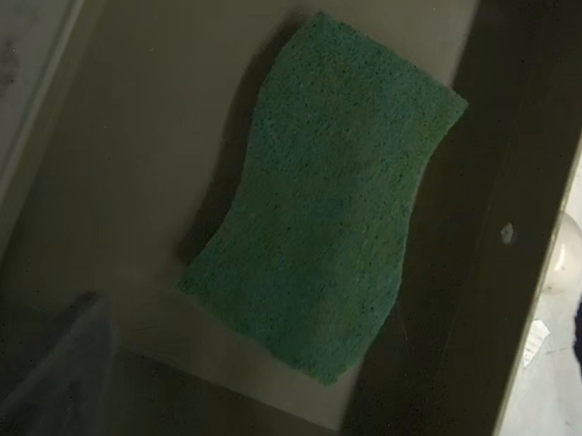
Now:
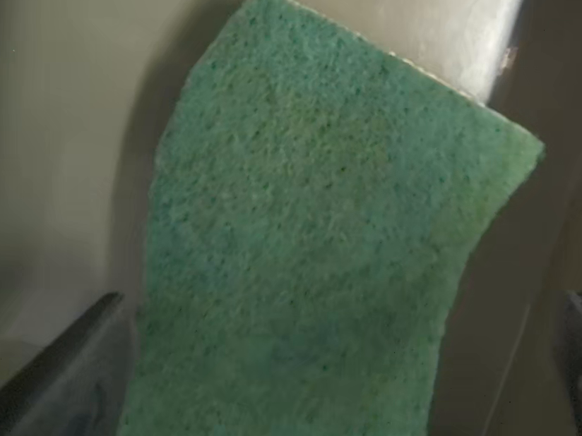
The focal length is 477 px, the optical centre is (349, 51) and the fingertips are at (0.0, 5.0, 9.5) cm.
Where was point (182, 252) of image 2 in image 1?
[267, 145]
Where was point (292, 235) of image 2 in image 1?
[327, 138]
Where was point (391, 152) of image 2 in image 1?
[382, 95]
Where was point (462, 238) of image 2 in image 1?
[422, 150]
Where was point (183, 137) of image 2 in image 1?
[274, 82]
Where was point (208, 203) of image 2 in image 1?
[284, 118]
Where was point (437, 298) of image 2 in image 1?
[408, 186]
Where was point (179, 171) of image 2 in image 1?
[270, 100]
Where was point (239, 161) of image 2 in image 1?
[302, 96]
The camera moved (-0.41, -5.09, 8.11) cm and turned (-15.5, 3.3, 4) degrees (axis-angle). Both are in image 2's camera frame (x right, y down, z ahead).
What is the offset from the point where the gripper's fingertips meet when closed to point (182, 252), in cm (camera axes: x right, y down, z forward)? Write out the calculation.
Same point in image 1: (267, 145)
Lens distortion: small
With the camera's turn undone = (267, 145) rotated by (15.5, -3.3, -4) degrees = (242, 21)
Parallax in y = 21 - 252 = -231 px
Pixels from centre = 21 - 51 = -30 px
Depth = (focal length · move down - pixels from centre · move ahead) / parallax = (477 · (-5.09) - (-30) · 8.11) / (-231) = (-2427.93 - (-243.3)) / (-231) = -2184.63 / (-231) = 9.5 cm
Right of the camera ≈ -3.3 cm
Down from the camera ≈ 3.8 cm
Offset = (right, down, depth) - fingertips = (-3.3, 3.8, 9.5) - (0.0, 5.0, 9.5) = (-3.3, -1.2, 0.0) cm
Is that point where the fingertips would close? maybe
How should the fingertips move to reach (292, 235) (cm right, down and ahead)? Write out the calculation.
Same point in image 1: (327, 138)
Lens distortion: small
With the camera's turn undone = (327, 138) rotated by (15.5, -3.3, -4) degrees = (301, 10)
Parallax in y = 10 - 235 = -225 px
Pixels from centre = 10 - 51 = -41 px
Depth = (focal length · move down - pixels from centre · move ahead) / parallax = (477 · (-5.09) - (-41) · 8.11) / (-225) = (-2427.93 - (-332.51)) / (-225) = -2095.42 / (-225) = 9.3 cm
Right of the camera ≈ -1.1 cm
Down from the camera ≈ 3.4 cm
Offset = (right, down, depth) - fingertips = (-1.1, 3.4, 9.3) - (0.0, 5.0, 9.5) = (-1.1, -1.6, -0.2) cm
Is that point where the fingertips would close? maybe
